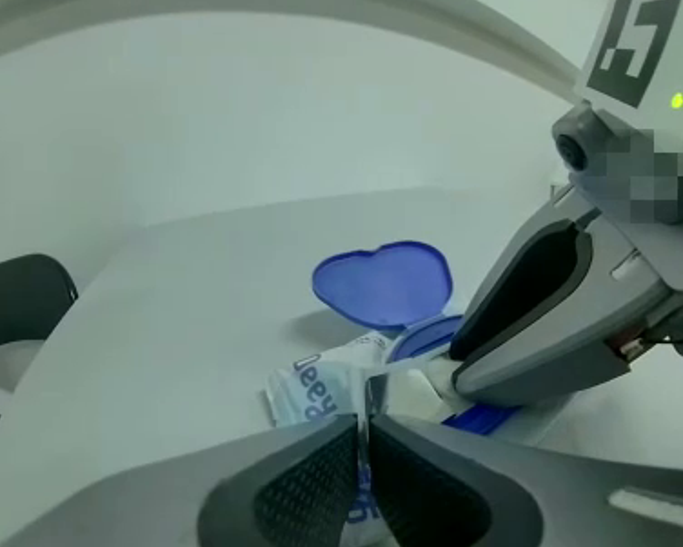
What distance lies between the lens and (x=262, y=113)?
0.701 m

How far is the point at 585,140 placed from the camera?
77 millimetres

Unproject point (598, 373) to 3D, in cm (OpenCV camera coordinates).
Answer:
(9.5, 3.7, 7.4)

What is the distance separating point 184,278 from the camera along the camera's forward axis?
0.326 meters

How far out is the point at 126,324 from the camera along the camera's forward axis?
23.2 cm

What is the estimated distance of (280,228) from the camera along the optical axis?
52.5 centimetres

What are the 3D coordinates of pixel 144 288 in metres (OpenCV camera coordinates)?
(-0.246, 0.017, 0.306)

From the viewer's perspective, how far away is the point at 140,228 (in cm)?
66.0

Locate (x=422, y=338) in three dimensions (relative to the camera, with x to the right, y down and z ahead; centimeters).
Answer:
(4.7, 3.8, 15.3)

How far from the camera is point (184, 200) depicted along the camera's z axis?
697 mm

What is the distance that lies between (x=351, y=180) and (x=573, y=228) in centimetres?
84.3

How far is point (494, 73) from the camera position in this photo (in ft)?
3.173

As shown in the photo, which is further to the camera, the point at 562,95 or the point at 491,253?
the point at 562,95

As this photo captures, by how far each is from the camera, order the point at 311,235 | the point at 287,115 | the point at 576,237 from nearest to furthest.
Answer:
the point at 576,237, the point at 311,235, the point at 287,115

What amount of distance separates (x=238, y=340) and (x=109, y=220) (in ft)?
2.336

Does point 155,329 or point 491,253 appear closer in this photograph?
point 155,329

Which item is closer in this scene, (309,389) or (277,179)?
(309,389)

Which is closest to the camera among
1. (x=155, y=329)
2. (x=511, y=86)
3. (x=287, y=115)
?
(x=155, y=329)

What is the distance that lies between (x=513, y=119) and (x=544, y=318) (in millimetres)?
1492

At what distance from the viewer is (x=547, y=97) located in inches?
45.77

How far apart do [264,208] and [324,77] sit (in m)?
0.439

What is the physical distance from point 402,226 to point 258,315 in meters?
0.338

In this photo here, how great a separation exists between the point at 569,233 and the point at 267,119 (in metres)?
0.805
